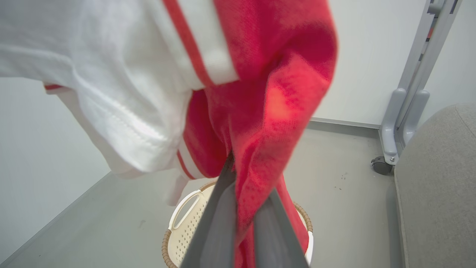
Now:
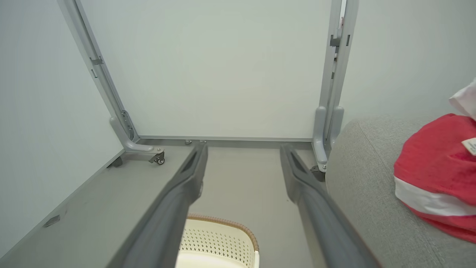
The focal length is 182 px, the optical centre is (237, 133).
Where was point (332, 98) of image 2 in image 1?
[416, 81]
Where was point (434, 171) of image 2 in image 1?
out of view
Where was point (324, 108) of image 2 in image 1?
[404, 90]
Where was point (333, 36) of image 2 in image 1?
[433, 1]
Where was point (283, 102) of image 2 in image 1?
[352, 79]
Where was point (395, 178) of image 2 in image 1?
out of view
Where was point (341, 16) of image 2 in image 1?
out of view
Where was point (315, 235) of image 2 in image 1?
on the gripper
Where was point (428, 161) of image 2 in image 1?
out of view
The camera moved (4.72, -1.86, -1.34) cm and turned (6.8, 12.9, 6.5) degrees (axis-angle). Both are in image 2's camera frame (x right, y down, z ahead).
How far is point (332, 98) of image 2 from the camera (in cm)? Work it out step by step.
In image 1: (416, 81)
Lens distortion: too large to triangulate
Estimated depth: about 71.3 cm
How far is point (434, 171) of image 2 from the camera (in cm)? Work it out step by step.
In image 1: out of view, so can't triangulate
Estimated depth: about 20.6 cm
